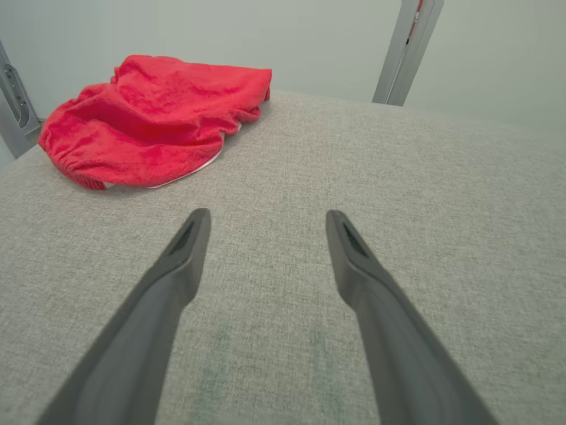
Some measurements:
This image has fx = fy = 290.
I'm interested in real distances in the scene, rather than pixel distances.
the spot at (x=323, y=255) to the spot at (x=540, y=92) straight line - 74 cm.
the spot at (x=49, y=48) distance from lens - 67 cm.
the spot at (x=317, y=19) depth value - 58 cm.
the spot at (x=323, y=255) observed depth - 18 cm.
